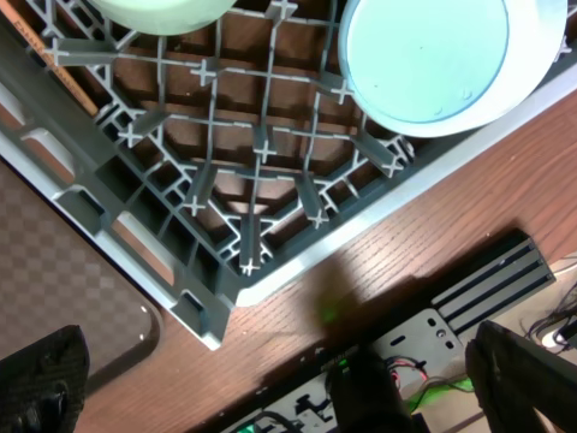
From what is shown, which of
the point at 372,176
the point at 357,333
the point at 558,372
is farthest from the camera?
the point at 357,333

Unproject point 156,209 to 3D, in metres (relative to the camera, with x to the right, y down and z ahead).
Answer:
(-0.102, -0.005, 0.297)

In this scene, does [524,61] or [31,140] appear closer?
[524,61]

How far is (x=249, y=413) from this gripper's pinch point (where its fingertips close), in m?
0.35

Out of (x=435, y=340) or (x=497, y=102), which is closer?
(x=497, y=102)

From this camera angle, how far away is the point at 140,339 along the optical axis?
1.227 ft

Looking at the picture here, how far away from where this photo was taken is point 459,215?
13.85 inches

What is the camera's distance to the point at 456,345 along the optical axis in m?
0.37

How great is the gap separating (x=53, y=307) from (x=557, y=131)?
46.6 centimetres

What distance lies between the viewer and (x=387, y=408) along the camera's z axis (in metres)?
0.32

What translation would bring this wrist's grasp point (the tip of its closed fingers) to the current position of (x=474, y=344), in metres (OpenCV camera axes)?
(0.050, -0.003, 0.002)

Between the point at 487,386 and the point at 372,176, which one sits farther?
the point at 372,176

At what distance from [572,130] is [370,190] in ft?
0.57

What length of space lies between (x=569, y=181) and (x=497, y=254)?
0.09m

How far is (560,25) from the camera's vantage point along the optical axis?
7.66 inches

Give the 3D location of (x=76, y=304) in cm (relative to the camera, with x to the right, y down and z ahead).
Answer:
(-19.7, 8.2, 35.3)

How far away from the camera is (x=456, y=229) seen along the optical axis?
1.172 feet

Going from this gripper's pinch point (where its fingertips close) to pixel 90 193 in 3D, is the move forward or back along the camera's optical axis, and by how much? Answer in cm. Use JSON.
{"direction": "forward", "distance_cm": 14.0}

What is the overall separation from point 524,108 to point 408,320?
19.8cm

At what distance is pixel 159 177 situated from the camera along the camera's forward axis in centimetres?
30.3

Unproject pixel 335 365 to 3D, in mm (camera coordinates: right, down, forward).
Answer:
(46, 144, 381)

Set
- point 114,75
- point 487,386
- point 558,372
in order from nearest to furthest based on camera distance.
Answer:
point 558,372, point 487,386, point 114,75

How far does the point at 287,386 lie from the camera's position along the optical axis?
397mm

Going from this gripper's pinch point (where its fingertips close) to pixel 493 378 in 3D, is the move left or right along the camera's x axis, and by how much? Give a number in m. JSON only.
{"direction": "right", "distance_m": 0.050}

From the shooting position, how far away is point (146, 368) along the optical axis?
0.39 m

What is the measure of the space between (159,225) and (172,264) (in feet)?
0.12

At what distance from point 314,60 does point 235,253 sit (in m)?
0.16
